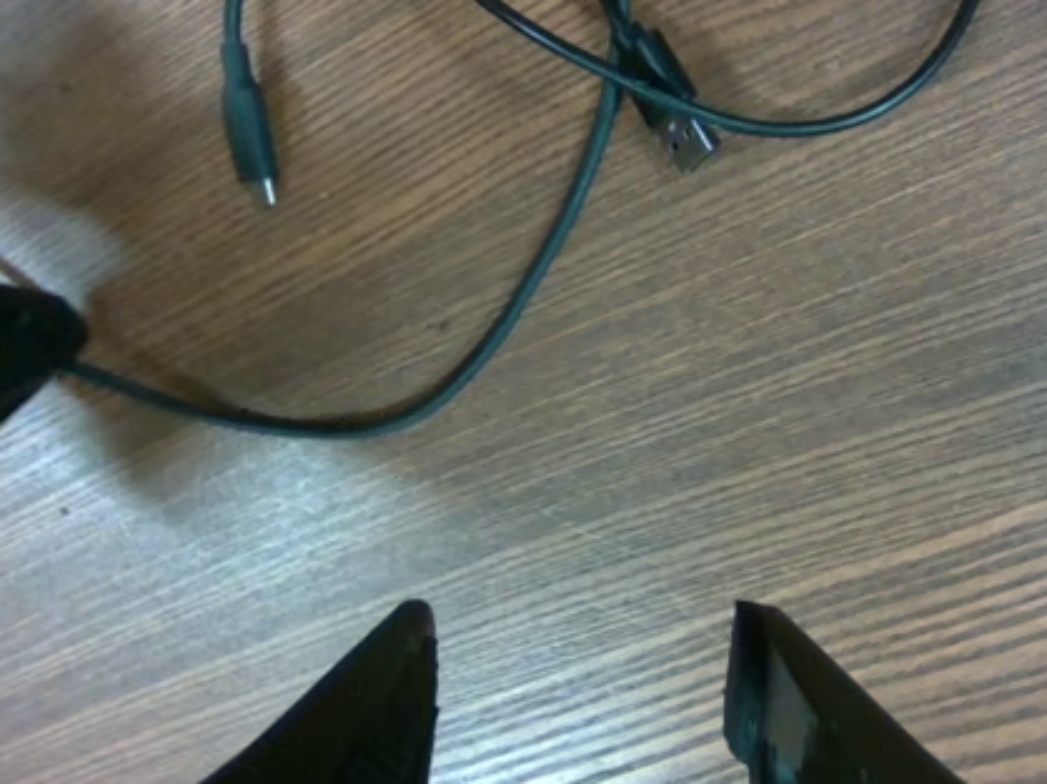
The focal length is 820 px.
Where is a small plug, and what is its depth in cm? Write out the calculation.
Pixel: (246, 121)
Edges: (233, 42), (259, 195)
Span in the image = √((259 - 233)² + (195 - 42)²) = 155 px
Actual span ≈ 3.9 cm
Depth = focal length × actual span / span in the image = 820 × 3.9 / 155 = 20.6 cm
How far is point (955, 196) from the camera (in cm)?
17.9
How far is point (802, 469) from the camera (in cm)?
19.3
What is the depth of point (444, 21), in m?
0.20
